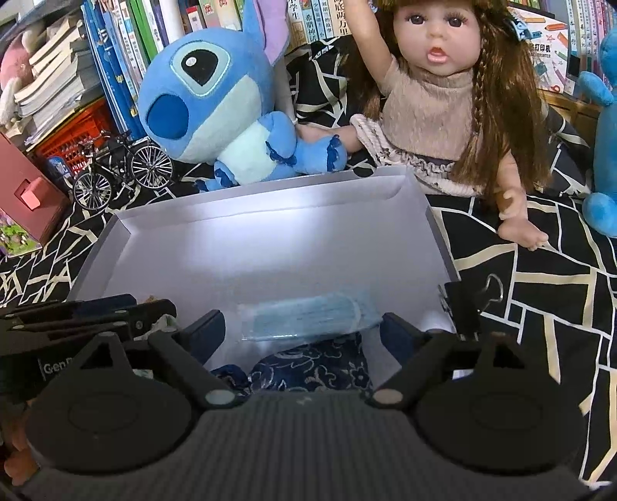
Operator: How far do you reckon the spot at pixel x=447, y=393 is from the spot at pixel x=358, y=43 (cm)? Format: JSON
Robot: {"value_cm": 23.4}
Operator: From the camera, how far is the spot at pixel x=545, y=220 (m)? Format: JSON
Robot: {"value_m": 0.201}
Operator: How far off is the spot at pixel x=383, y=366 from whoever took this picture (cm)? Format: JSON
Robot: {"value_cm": 15.1}
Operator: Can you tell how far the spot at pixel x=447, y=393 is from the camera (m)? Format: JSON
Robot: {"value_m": 0.057}
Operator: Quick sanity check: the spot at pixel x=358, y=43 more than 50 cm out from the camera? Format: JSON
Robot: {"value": false}
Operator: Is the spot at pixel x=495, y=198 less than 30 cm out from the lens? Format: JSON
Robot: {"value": true}
